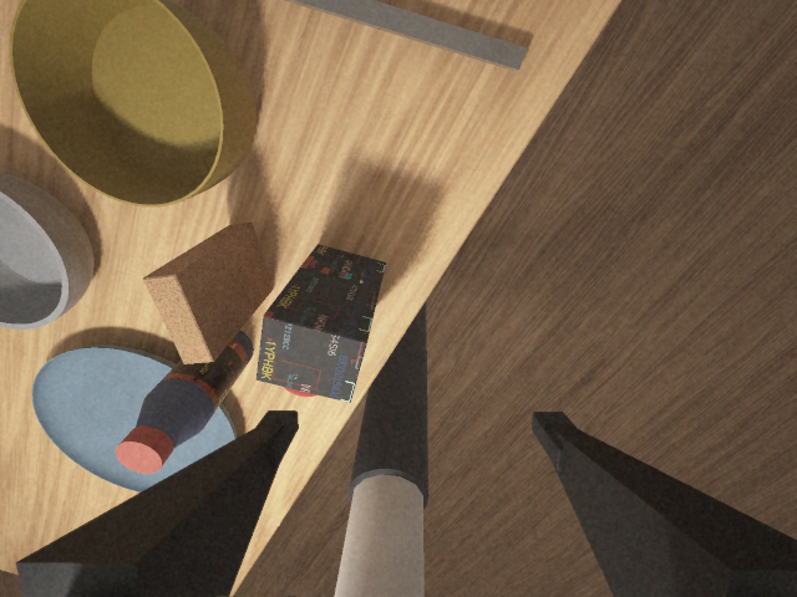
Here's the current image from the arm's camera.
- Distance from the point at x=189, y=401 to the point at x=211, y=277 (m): 0.097
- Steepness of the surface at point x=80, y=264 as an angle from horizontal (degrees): 82
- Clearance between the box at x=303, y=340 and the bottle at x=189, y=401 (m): 0.079
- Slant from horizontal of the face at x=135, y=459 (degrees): 0
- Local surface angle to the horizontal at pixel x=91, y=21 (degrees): 83
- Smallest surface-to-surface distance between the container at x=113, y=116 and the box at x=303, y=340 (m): 0.076
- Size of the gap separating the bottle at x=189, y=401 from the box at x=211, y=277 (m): 0.045
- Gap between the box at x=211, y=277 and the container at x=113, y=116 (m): 0.030
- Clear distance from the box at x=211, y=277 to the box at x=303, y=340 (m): 0.031
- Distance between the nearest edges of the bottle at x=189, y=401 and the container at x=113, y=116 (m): 0.124
